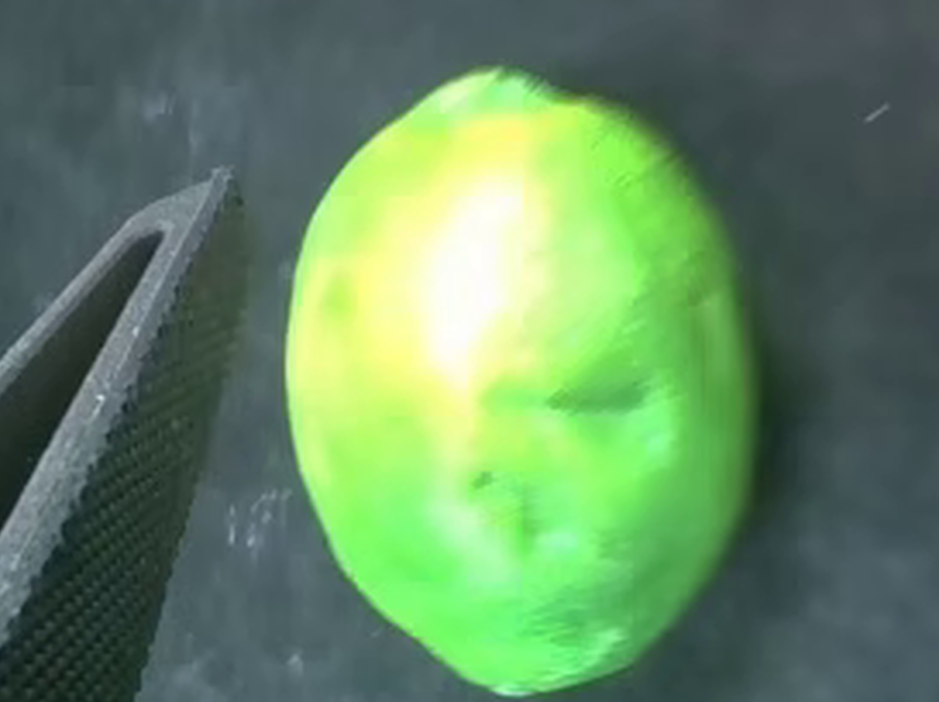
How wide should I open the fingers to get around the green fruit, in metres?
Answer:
0.060 m
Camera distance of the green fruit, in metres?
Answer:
0.131 m
